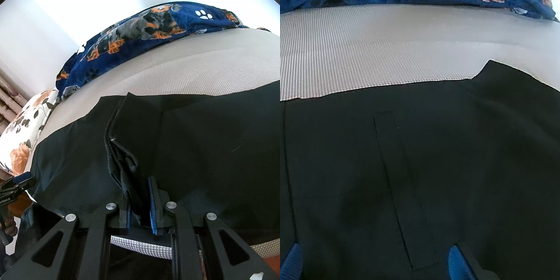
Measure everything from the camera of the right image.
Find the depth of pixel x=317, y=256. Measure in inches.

4.7 inches.

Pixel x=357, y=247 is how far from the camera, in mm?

Close to 131 millimeters.

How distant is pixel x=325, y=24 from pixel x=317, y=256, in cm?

My estimate is 35.3 centimeters.

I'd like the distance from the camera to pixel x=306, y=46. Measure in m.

Roughly 0.301 meters from the viewpoint.

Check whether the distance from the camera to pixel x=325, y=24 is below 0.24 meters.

nope

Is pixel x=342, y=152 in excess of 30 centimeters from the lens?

nope

